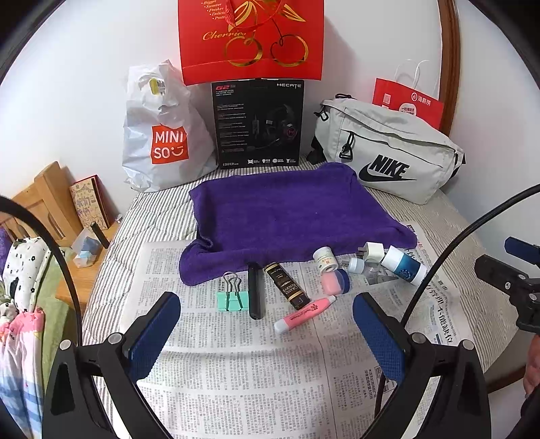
Given the black stick seen at (255,293) and the red paper bag seen at (408,103), return the one farther from the camera.
red paper bag
Is point (134,184) nearer the camera than the white plug seen at (371,252) is? (yes/no)
No
Estimate the camera's range to the black headset box seen at (258,123). Use millimeters.
440
How distant is the pink-and-blue case seen at (334,282) from the grey Nike bag seen at (388,159) (millimeters)?
324
Is the grey Nike bag seen at (388,159) nearer the camera than the blue-and-white bottle seen at (403,265) is? (yes/no)
No
Is the small white jar seen at (325,259) nearer to the camera than the Miniso bag seen at (162,135), or the other way round?
small white jar
